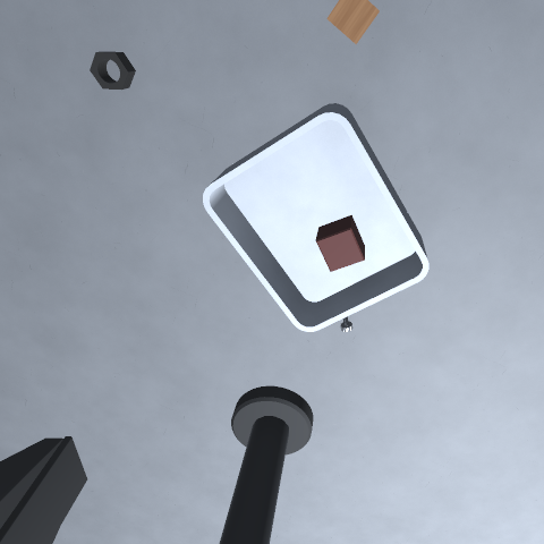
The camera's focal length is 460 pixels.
To line the gripper up with the tray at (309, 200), it needs to move 3 cm left.
The lateral move that lines the hand up with the spot at (491, 18) is 10 cm right.
The remaining forward travel before the fingers are even with the bolt is 31 cm.
Seen from the wrist camera, the nut sits off the gripper axis vertically, at 5 cm up.
Aiming the tool tip at the block at (353, 17) without moving forward requires 0 cm right and 8 cm up.
The left/right displacement of the nut relative to the tool tip is 19 cm left.
Distance from the fingertips to the block at (340, 244): 30 cm.
